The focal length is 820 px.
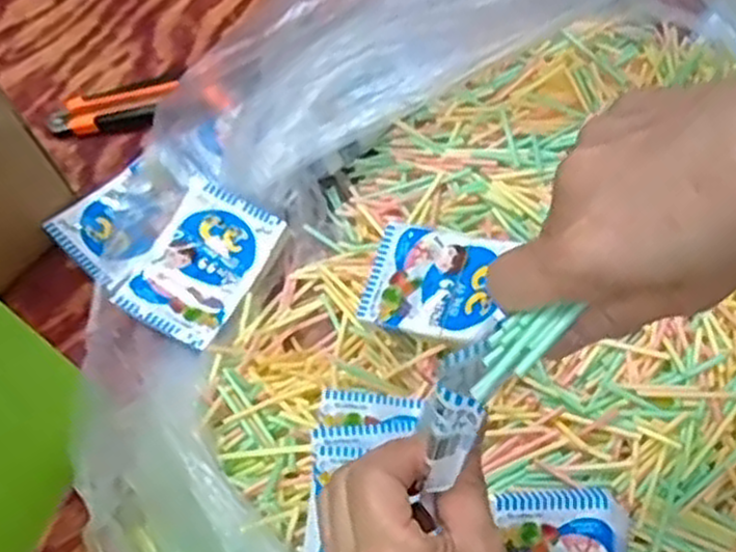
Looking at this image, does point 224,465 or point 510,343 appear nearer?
point 510,343

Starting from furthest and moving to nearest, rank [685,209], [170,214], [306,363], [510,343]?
[170,214]
[306,363]
[510,343]
[685,209]

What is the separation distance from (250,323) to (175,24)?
12.07 inches

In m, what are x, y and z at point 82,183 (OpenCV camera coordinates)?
(-0.209, -0.065, 0.679)

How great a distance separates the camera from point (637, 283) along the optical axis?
24.9 cm

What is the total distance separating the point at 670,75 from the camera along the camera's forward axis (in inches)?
25.12

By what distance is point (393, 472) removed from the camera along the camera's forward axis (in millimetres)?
310

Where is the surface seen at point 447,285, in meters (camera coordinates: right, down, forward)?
(0.051, 0.007, 0.516)

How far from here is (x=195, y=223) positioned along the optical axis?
1.990 ft

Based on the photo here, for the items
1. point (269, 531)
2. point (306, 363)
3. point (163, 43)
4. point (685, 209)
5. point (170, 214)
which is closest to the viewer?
point (685, 209)

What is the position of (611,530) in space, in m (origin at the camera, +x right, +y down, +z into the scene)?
(0.138, 0.145, 0.437)

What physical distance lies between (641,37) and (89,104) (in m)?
0.438

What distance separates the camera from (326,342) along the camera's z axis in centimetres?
58.6

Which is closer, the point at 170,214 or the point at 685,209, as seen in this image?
the point at 685,209

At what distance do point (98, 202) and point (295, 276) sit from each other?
0.504 ft

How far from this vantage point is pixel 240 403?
0.534 m

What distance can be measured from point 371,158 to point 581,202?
397 millimetres

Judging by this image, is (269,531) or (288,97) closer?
(269,531)

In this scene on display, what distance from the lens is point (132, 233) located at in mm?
629

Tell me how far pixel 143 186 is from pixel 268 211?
0.333 feet

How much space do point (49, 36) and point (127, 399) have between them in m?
0.363

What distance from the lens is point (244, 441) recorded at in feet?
1.707

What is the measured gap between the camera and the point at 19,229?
617mm
